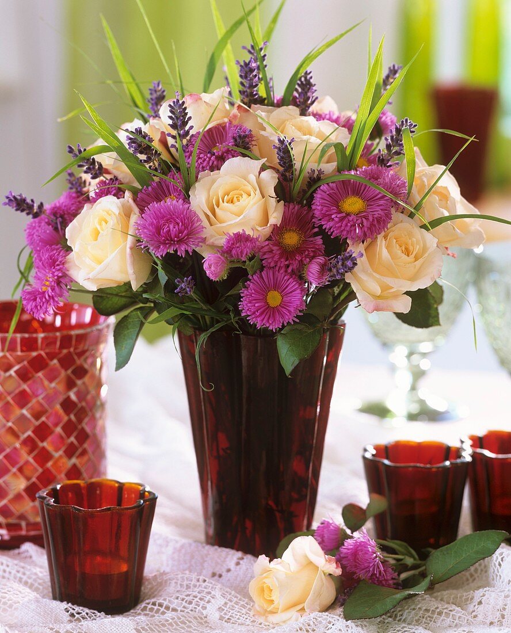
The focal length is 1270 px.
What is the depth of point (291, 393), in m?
0.91
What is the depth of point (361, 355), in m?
1.59
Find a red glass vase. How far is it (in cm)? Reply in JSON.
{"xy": [257, 434], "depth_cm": 91.9}
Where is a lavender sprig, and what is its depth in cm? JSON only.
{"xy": [251, 76], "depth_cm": 87.6}
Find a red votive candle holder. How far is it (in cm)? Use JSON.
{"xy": [98, 541], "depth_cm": 85.3}
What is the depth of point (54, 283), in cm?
86.6
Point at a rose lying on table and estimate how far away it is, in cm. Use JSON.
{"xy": [355, 568], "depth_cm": 84.1}
